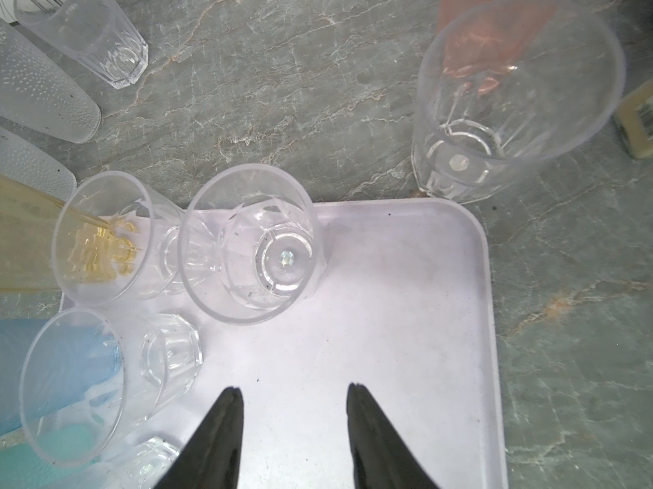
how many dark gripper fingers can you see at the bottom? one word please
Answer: two
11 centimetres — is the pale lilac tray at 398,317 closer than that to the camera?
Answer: no
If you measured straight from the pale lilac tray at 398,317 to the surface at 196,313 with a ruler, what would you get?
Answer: 17.4 centimetres
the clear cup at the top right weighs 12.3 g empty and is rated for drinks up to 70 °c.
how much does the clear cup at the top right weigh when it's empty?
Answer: 12.3 g
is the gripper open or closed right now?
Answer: it's open
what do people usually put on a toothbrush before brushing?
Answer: toothpaste
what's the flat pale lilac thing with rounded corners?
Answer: it's a tray.
